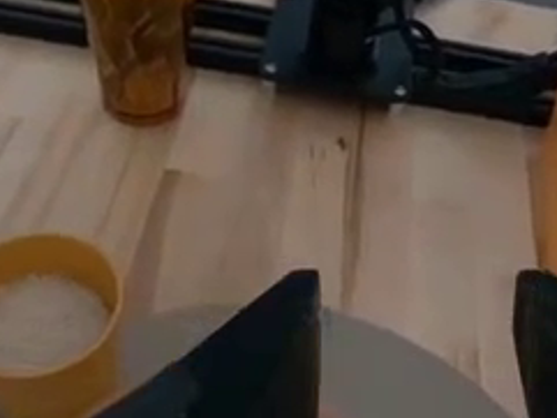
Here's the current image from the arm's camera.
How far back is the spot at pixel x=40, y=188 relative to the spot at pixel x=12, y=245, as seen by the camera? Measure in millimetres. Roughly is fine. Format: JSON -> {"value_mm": 155}
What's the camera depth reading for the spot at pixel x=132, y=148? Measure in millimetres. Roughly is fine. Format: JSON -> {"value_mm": 569}
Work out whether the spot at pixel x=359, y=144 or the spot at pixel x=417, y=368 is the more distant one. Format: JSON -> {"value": "spot at pixel x=359, y=144"}
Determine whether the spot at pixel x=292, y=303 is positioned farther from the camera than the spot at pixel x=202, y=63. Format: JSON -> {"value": false}
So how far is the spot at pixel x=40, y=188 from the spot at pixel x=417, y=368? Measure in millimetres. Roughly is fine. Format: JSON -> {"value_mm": 284}
